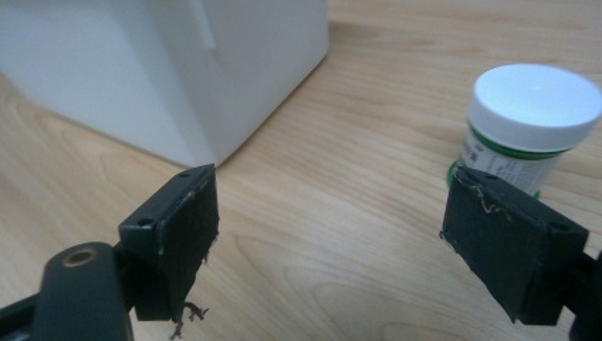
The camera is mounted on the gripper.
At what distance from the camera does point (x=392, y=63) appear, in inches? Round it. 10 inches
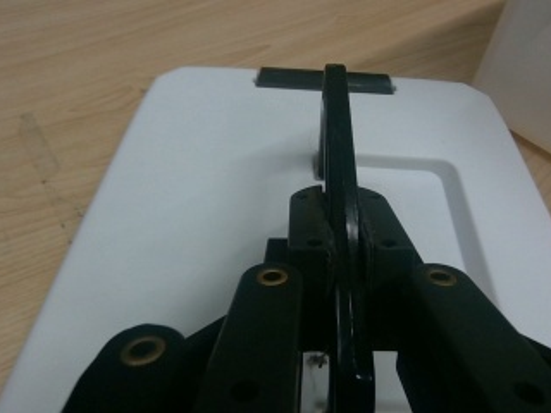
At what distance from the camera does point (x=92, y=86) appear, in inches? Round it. 9 inches
